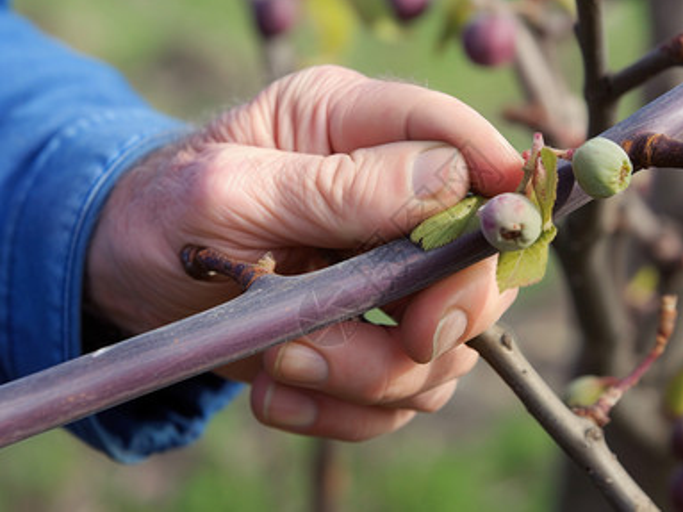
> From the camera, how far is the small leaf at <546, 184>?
Around 46.1cm.
